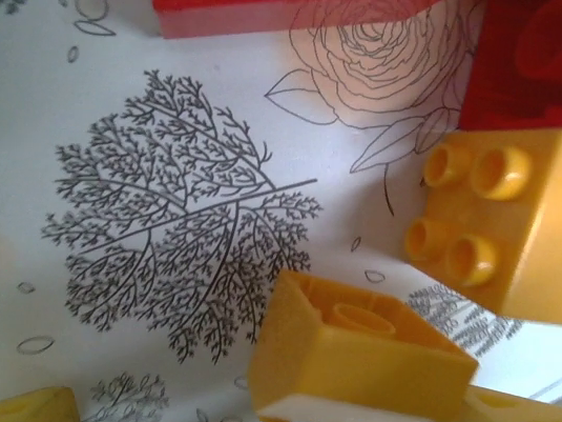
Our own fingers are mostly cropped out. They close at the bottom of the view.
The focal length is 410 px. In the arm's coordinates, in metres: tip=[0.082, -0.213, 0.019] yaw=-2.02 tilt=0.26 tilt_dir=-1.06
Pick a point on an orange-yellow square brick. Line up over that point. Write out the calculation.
Orange-yellow square brick: at (346, 360)
Spot straight below the gripper: (254, 403)
Error right in the picture ≈ 0.012 m
Error up in the picture ≈ 0.022 m
Picture right, in the arm's axes = (cos(yaw), sin(yaw)) = (cos(-2.02), sin(-2.02)) = (-0.434, -0.901)
Picture up, in the arm's axes = (-sin(yaw), cos(yaw)) = (0.901, -0.434)
Move = error right · picture right + error up · picture up = 0.012 · (-0.434, -0.901) + 0.022 · (0.901, -0.434) = (0.015, -0.020) m
Target = tip + move = (0.082, -0.213) + (0.015, -0.020) = (0.097, -0.233) m
Length of the move = √(0.015² + (-0.020)²) = 0.025 m
Lined up before the move (within 0.02 m)? 0.025 ≥ 0.02, so no
